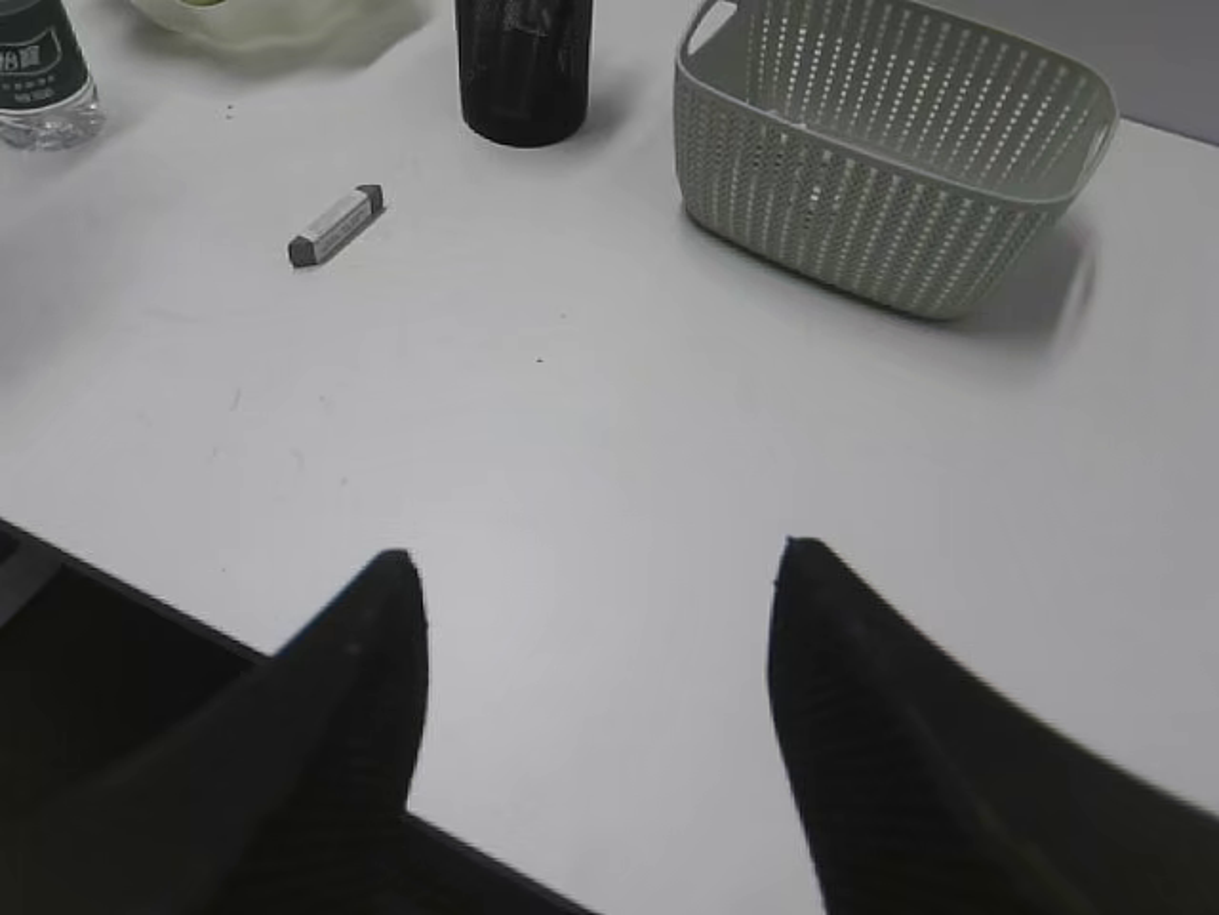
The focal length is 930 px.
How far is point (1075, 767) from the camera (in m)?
0.073
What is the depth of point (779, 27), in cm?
54.4
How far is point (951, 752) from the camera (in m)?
0.075
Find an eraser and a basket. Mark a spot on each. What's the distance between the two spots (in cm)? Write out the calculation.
Eraser: at (349, 218), depth ≈ 49.3 cm
Basket: at (810, 161), depth ≈ 43.7 cm
Difference in the image plane ≈ 23.1 cm
Depth difference = 49.3 − 43.7 = 5.6 cm
Straight-line distance = √(difference in the image plane² + depth difference²) = √(23.1² + 5.6²) = 23.8 cm
